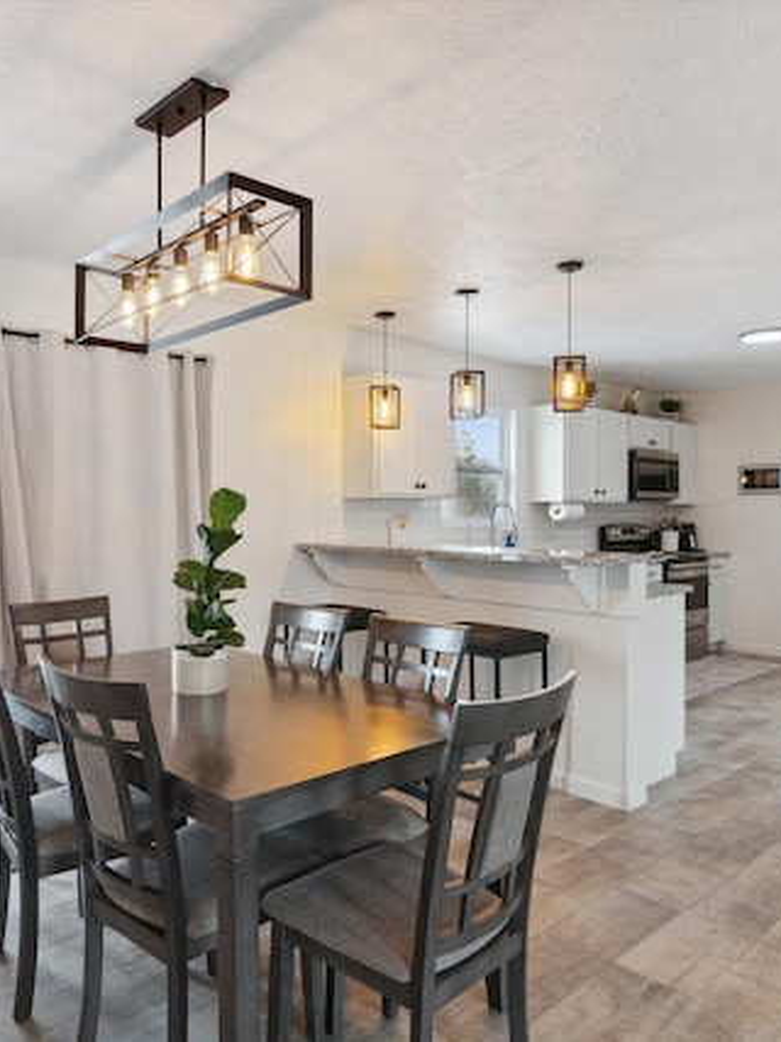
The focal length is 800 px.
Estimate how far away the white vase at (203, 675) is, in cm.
241.6
